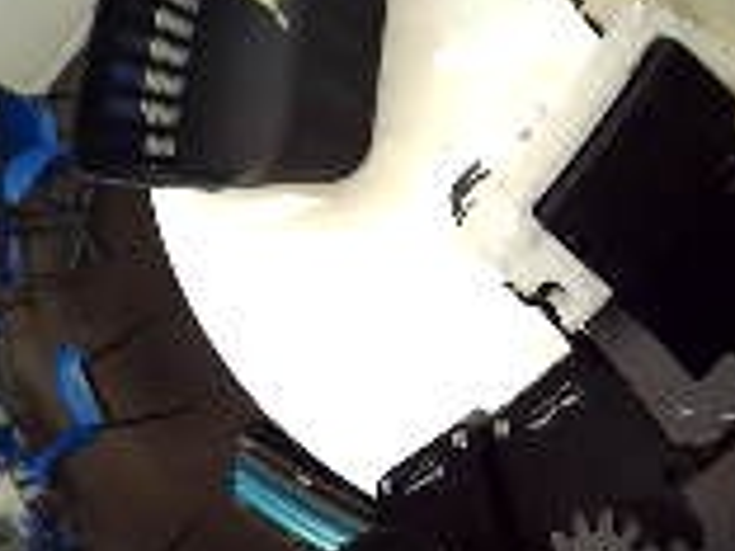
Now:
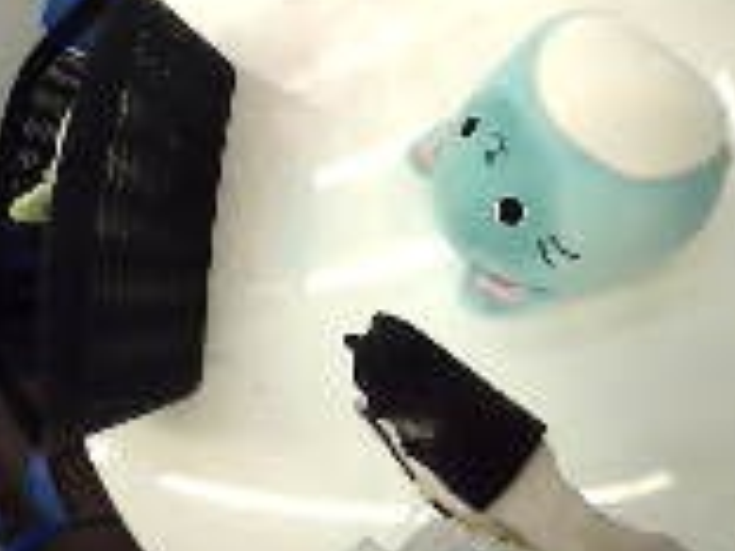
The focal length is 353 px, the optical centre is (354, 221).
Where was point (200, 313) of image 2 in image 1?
[372, 86]
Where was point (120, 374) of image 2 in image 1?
[325, 109]
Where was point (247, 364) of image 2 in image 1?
[426, 128]
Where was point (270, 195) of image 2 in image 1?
out of view
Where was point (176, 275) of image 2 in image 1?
[363, 40]
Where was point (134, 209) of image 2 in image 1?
out of view
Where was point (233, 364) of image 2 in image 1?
[408, 132]
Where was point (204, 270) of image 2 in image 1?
[377, 49]
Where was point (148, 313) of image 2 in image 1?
[347, 61]
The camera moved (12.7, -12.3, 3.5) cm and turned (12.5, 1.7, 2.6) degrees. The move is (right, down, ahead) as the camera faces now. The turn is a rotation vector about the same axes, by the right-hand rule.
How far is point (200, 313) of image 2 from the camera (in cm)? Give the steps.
In image 1: (372, 86)
Lens distortion: too large to triangulate
Estimated depth ≈ 26.7 cm
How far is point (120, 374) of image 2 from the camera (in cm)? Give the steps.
In image 1: (325, 109)
Lens distortion: too large to triangulate
Estimated depth ≈ 19.5 cm
